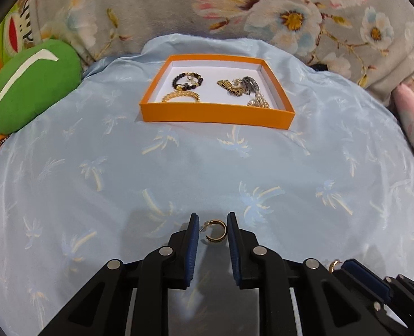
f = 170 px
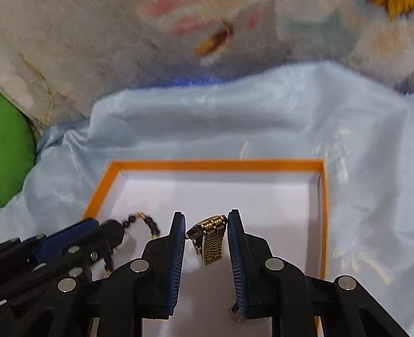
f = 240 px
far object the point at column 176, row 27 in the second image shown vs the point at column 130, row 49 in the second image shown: the point at column 130, row 49 in the second image shown
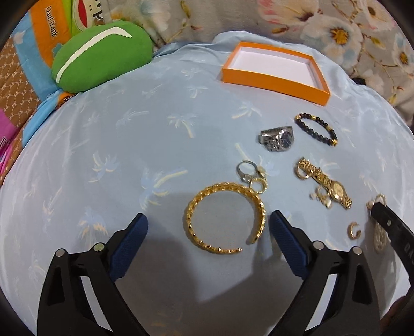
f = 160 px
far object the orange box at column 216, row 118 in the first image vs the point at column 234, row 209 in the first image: the orange box at column 216, row 118 in the first image
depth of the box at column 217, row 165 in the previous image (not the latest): 20.2cm
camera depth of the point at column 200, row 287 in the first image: 10.0cm
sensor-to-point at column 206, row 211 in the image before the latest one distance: 20.4cm
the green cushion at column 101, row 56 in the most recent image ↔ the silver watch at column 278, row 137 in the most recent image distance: 49.1cm
